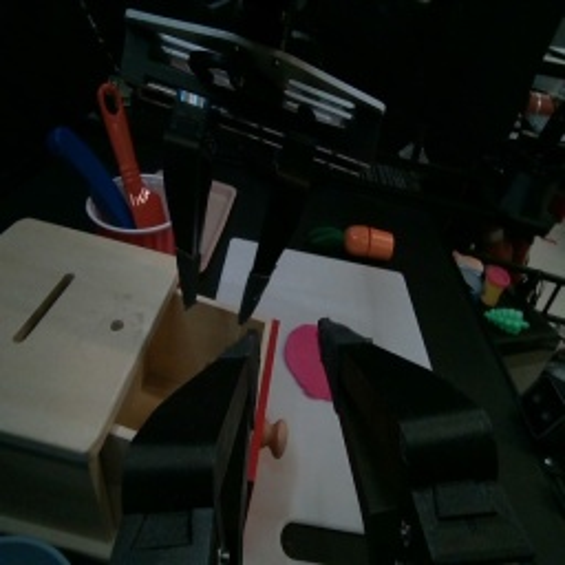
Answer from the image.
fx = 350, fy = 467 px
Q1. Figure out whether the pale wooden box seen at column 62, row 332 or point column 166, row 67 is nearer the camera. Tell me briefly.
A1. Point column 166, row 67.

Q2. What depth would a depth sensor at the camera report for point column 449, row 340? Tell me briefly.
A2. 43.5 cm or so.

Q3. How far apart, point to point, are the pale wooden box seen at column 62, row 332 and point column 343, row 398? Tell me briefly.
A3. 18.7 cm

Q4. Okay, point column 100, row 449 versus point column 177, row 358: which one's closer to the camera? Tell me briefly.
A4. Should be point column 100, row 449.

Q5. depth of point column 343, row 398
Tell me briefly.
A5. Roughly 12.2 cm.

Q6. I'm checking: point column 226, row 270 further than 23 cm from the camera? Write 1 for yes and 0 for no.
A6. 1

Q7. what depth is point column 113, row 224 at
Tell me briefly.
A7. Roughly 32.2 cm from the viewpoint.

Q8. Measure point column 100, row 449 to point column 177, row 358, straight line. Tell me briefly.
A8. Roughly 10.3 cm.

